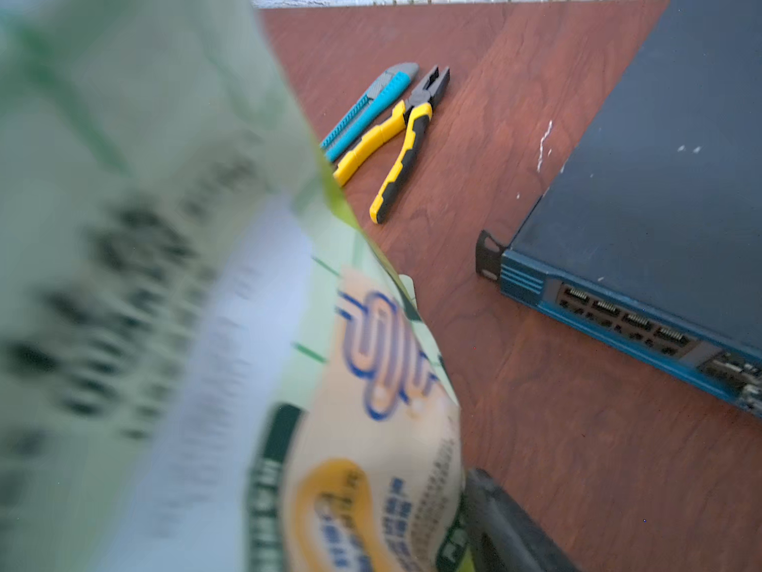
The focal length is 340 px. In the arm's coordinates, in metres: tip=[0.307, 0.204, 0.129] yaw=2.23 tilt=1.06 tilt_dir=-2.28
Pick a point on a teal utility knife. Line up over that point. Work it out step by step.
Teal utility knife: pixel (387, 87)
Where the gripper would land: (417, 511)
Error right in the image ≈ 0.009 m, ignoring height (the point only appears left of the landing spot because of the viewpoint)
Error up in the image ≈ 0.364 m
Image right, in the arm's axes = (cos(yaw), sin(yaw)) = (cos(2.23), sin(2.23)) = (-0.612, 0.790)
Image up, in the arm's axes = (-sin(yaw), cos(yaw)) = (-0.790, -0.612)
Move = error right × image right + error up × image up = 0.009 × (-0.612, 0.790) + 0.364 × (-0.790, -0.612) = (-0.293, -0.216) m
Goal = tip + move = (0.307, 0.204) + (-0.293, -0.216) = (0.014, -0.012) m
Distance to move = √((-0.293)² + (-0.216)²) = 0.364 m
Already lined up (within 0.02 m)? 0.364 ≥ 0.02, so no
